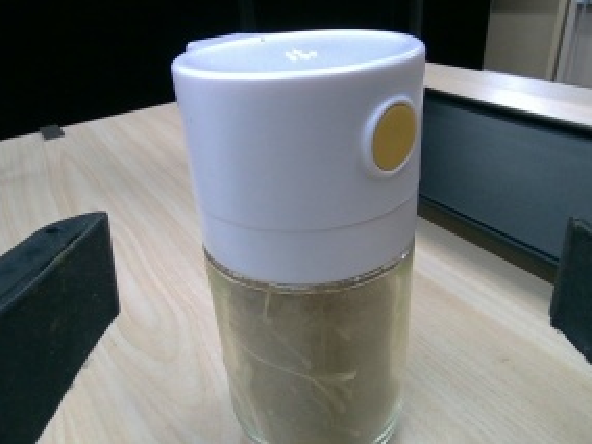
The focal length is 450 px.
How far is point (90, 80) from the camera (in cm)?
119.2
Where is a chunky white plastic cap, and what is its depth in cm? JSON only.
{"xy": [301, 101], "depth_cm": 9.1}
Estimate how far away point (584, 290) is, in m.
0.084
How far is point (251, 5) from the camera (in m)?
0.388
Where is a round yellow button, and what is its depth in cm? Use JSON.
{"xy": [395, 128], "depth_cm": 9.9}
